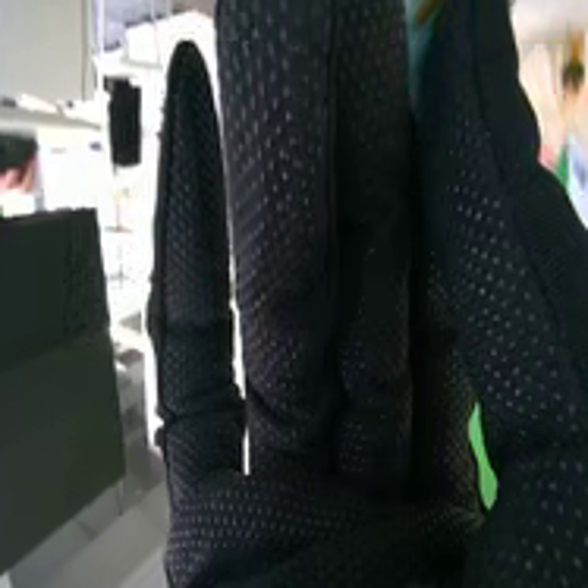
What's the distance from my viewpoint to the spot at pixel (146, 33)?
314.6 cm
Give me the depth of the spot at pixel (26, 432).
73.1 cm
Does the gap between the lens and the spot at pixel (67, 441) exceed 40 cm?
yes
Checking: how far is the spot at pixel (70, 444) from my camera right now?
80.4 cm
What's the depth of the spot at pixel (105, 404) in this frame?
87.6 cm
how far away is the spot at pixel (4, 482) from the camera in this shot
69.7 cm
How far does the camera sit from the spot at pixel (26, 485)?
72.9 cm
